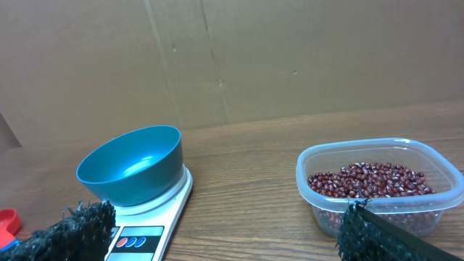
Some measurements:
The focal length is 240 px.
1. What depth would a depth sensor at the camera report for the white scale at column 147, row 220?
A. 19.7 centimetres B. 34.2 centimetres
B
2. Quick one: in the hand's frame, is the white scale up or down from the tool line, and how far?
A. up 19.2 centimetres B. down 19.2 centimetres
B
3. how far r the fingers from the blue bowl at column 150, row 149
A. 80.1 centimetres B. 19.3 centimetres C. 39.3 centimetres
C
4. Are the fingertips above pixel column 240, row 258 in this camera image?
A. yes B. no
A
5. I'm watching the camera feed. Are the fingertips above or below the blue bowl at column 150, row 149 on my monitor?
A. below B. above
A
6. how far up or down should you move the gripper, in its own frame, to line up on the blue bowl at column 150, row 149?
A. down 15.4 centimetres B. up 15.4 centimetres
A
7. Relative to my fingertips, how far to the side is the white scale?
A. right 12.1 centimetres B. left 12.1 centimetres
B
